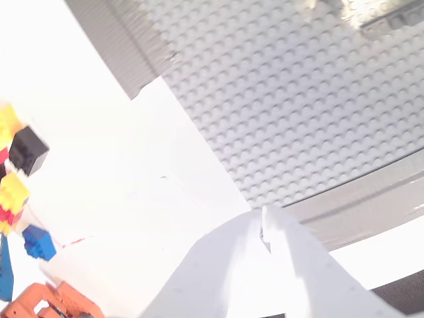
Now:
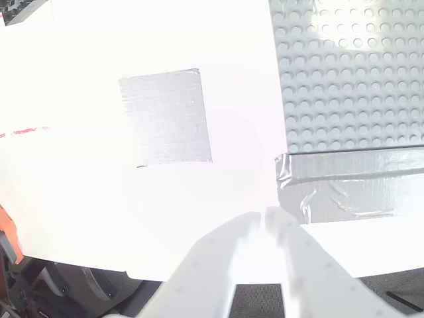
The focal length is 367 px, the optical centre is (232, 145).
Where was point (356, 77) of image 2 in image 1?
[279, 141]
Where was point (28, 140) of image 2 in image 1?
[83, 246]
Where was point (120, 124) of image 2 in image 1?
[137, 223]
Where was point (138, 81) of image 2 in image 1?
[134, 192]
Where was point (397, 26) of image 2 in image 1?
[296, 82]
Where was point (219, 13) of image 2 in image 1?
[161, 130]
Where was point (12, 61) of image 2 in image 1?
[48, 194]
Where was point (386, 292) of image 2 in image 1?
out of view
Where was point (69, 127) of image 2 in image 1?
[106, 232]
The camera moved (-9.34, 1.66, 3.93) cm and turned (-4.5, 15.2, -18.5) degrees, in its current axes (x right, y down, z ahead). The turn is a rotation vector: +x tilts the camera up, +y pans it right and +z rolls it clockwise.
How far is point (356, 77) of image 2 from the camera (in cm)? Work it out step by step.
Match in image 1: (279, 141)
Lens distortion: too large to triangulate
Estimated depth ≈ 18.1 cm
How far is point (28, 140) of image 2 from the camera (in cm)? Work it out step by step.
Match in image 1: (83, 246)
Lens distortion: too large to triangulate
Estimated depth ≈ 23.6 cm
